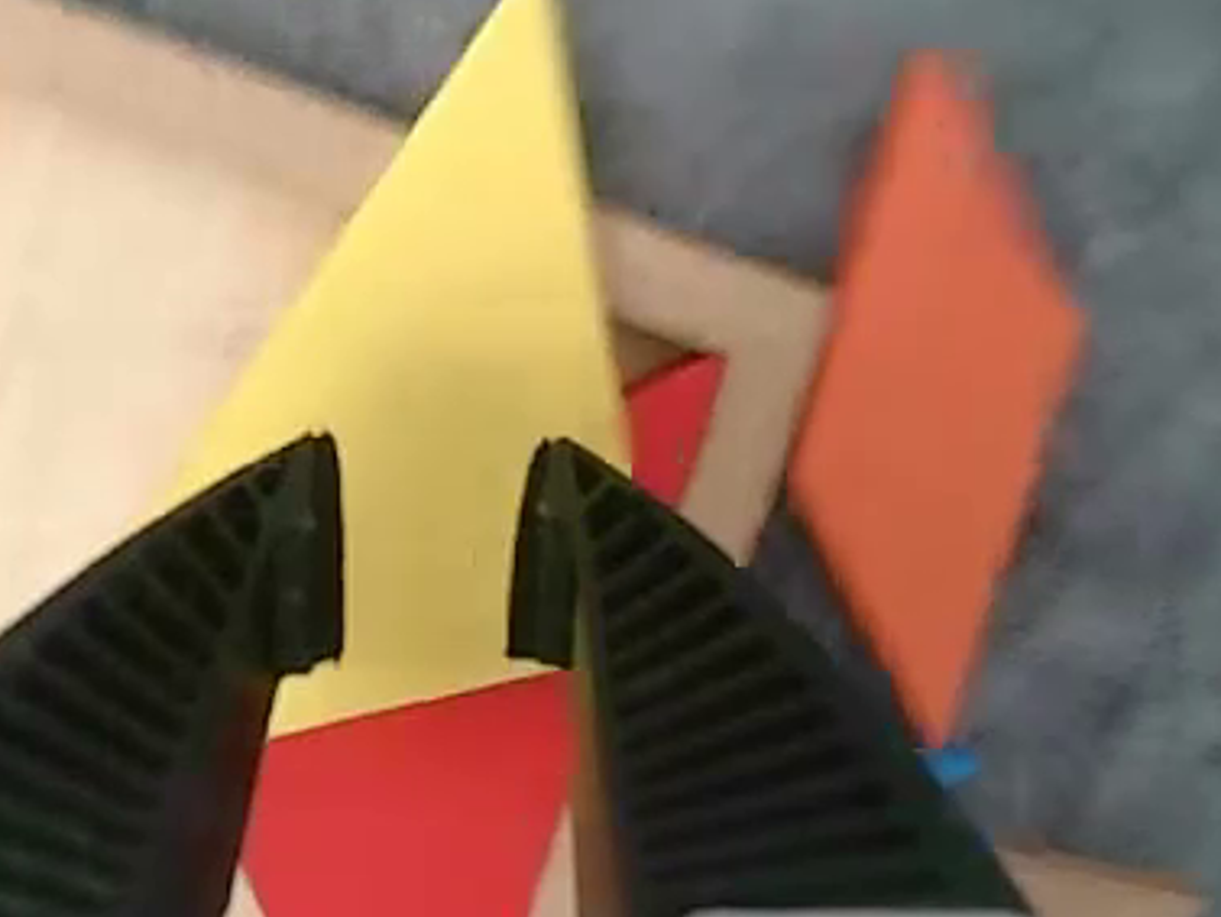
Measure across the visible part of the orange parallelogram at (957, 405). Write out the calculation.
True span ≈ 2.7 cm
Opposite edges: (817, 370), (1049, 429)
Span in pixels = sqrt((1049 - 817)^2 + (429 - 370)^2) = 239 px
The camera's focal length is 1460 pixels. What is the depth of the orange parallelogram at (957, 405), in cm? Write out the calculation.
Distance = focal length * true span / span in pixels = 1460 * 2.7 / 239 = 16.5 cm
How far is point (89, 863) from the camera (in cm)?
8.3
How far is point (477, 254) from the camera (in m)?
0.153
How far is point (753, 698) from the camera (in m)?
0.097
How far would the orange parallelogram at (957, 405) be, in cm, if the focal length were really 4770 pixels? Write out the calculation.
Distance = focal length * true span / span in pixels = 4770 * 2.7 / 239 = 53.9 cm
